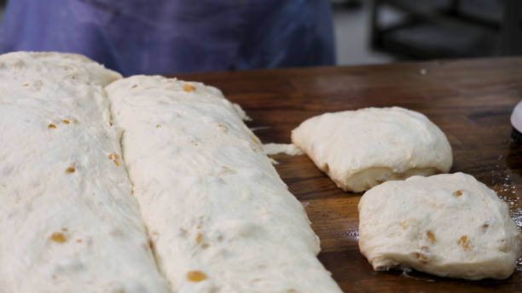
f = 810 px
The camera is separated from the rounded dough portion located at (374,146) by 806 millimetres.
Comparing point (173,223) and point (340,77), the smaller distance from the camera belongs to point (173,223).
Point (488,140) appears at a camera distance of 910 millimetres.
The distance from the camera to point (229,237) is 678 millimetres.
Going straight from point (340,77) to point (229,237) covers 438 millimetres.
